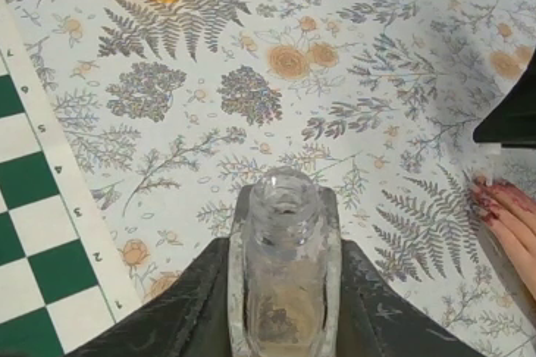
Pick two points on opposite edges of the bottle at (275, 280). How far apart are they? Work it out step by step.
Actual span ≈ 2.0 cm
Edge pixels: (228, 280), (338, 280)
Apparent span = 338 - 228 = 110 px
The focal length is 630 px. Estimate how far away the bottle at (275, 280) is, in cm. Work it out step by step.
Depth = focal length * actual span / apparent span = 630 * 2.0 / 110 = 11.5 cm
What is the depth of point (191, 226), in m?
0.48
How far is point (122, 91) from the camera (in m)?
0.52
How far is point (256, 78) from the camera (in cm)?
57.1
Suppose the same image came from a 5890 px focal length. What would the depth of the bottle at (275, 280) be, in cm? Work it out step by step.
Depth = focal length * actual span / apparent span = 5890 * 2.0 / 110 = 107.1 cm
